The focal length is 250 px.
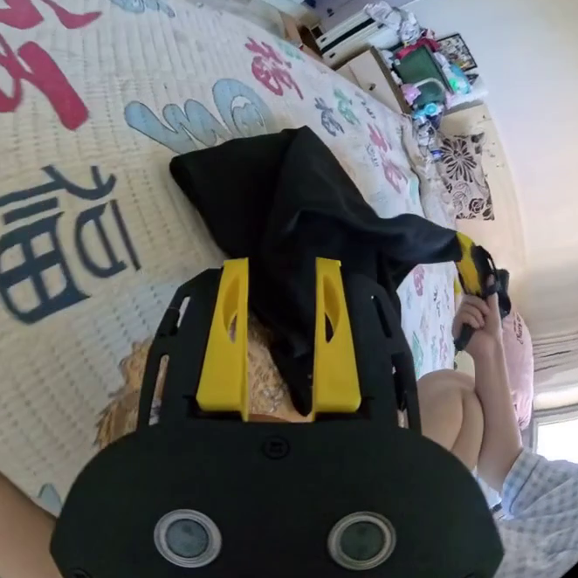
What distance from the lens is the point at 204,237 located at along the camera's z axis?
0.192 m

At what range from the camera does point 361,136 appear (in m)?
0.502

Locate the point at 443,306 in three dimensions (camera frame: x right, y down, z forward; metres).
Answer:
(0.675, 0.096, 0.961)

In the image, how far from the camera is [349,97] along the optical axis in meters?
0.532

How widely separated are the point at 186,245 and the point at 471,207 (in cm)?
207.9

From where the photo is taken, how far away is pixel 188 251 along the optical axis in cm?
17.8

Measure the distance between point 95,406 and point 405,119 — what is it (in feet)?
5.801

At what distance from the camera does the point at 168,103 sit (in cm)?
16.1

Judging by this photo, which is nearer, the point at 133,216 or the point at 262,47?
the point at 133,216

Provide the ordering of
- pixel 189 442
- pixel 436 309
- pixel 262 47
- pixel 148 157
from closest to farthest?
pixel 189 442, pixel 148 157, pixel 262 47, pixel 436 309

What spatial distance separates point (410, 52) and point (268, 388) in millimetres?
2255

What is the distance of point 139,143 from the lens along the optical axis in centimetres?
14.6

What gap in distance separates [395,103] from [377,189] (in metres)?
1.376

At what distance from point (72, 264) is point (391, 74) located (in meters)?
2.043

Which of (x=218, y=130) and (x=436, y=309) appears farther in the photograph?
(x=436, y=309)

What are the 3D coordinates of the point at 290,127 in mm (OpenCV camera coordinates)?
(3, -224, 296)

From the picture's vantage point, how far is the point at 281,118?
0.284 m

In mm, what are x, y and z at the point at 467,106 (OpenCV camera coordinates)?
(1537, -1462, 1355)

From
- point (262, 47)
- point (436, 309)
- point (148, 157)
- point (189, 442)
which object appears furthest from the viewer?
point (436, 309)

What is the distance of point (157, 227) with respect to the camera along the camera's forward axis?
159mm

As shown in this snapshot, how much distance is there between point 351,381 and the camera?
0.230 feet

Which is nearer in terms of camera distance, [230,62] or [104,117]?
[104,117]

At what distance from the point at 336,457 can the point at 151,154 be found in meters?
0.212
